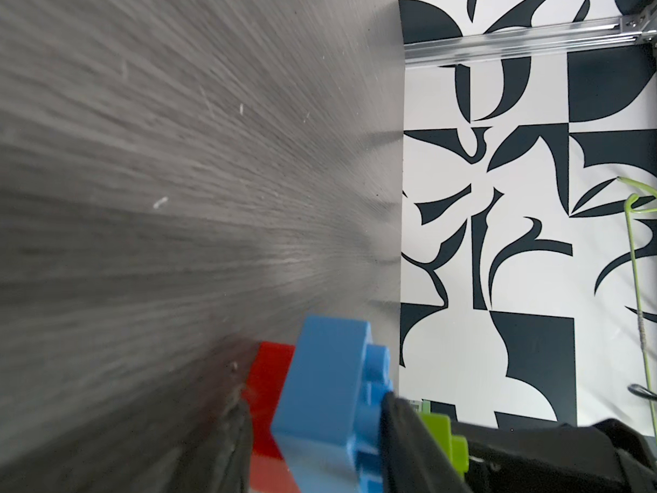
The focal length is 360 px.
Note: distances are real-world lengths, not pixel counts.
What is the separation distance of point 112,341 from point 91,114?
0.037m

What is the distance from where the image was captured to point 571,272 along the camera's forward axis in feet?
2.147

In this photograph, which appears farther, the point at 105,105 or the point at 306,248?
the point at 306,248

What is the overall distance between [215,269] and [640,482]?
163 mm

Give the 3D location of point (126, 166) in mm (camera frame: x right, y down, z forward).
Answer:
(-37, -14, 63)

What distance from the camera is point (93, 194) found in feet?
0.188

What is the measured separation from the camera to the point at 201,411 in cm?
9.3

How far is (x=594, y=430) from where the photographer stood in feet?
0.512

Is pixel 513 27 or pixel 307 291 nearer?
pixel 307 291

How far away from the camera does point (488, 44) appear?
2.265 feet

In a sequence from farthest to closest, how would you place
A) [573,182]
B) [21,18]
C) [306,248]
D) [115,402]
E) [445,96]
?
1. [445,96]
2. [573,182]
3. [306,248]
4. [115,402]
5. [21,18]

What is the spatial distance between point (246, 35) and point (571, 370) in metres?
0.738

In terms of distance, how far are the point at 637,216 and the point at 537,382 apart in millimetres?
311

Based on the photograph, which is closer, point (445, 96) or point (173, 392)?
point (173, 392)

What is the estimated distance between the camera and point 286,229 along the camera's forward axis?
141 mm

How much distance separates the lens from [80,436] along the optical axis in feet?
0.195

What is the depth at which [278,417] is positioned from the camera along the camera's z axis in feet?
0.280

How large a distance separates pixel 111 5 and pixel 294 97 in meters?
0.089

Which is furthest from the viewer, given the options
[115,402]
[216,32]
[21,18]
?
[216,32]

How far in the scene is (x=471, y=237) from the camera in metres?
0.702

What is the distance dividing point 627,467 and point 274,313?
13.8 cm

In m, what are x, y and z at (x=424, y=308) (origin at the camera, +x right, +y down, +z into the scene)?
(0.184, 0.109, 0.717)

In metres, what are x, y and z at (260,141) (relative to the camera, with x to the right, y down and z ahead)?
(-0.022, -0.032, 0.114)
